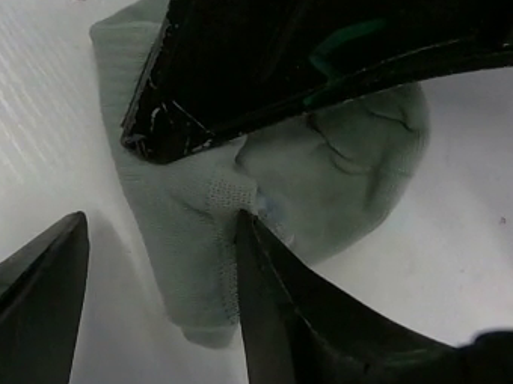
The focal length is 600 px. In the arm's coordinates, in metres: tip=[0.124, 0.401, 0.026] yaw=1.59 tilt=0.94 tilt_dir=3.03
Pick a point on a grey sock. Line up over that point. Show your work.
Grey sock: at (335, 163)
Going straight down, the gripper lands at: (155, 229)
Error right in the image: about 0.050 m
Error up in the image: about 0.018 m
Image right, in the arm's axes = (cos(yaw), sin(yaw)) = (cos(1.59), sin(1.59)) = (-0.019, 1.000)
Image up, in the arm's axes = (-sin(yaw), cos(yaw)) = (-1.000, -0.019)
Move = error right * image right + error up * image up = 0.050 * (-0.019, 1.000) + 0.018 * (-1.000, -0.019) = (-0.019, 0.050) m
Goal = tip + move = (0.124, 0.401) + (-0.019, 0.050) = (0.105, 0.451) m
Distance to move = sqrt((-0.019)^2 + 0.050^2) = 0.053 m
Lined up before the move (within 0.02 m)? 0.053 >= 0.02, so no
